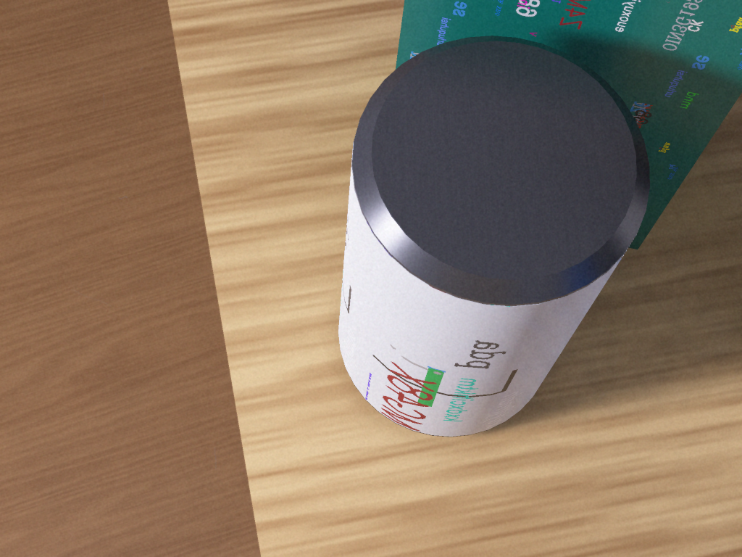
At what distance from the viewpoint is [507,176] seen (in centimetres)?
25.8

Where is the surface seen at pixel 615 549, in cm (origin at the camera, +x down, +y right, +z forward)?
(8.0, 7.2, 35.1)

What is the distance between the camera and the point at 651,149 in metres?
0.328

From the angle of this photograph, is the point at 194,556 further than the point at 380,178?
Yes

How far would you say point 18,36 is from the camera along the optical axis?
118.3cm

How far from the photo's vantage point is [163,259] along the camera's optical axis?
110.4cm

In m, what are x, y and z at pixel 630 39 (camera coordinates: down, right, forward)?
(-0.057, 0.062, 0.285)

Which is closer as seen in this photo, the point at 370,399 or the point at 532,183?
the point at 532,183

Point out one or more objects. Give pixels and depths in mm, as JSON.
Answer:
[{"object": "can", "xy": [481, 227], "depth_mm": 253}]

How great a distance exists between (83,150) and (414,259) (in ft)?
3.084

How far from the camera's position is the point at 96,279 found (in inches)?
43.04

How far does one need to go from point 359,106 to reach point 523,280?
0.547ft

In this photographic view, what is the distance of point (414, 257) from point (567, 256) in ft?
0.106

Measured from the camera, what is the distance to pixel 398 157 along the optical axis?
0.258m

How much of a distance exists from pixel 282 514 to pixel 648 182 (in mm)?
153

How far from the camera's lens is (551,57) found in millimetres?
269

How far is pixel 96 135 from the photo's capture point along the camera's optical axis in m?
1.147

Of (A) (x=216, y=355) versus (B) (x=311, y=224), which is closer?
(B) (x=311, y=224)
